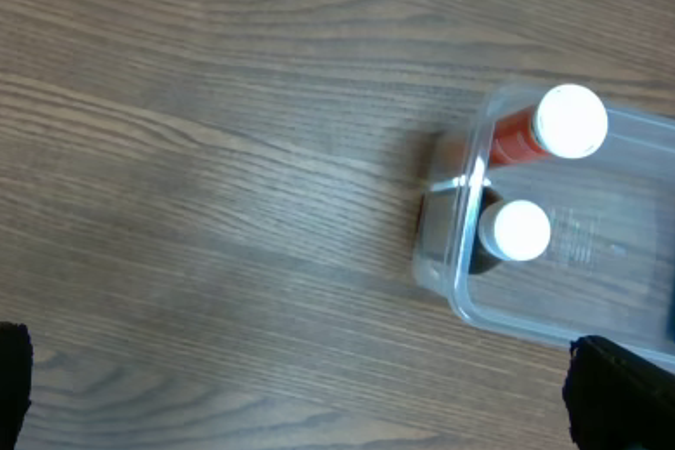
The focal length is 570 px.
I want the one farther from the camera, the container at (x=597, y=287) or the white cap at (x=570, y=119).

The container.

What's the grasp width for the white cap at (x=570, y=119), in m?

0.034 m.

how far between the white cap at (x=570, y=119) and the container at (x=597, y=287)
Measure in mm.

201 mm.

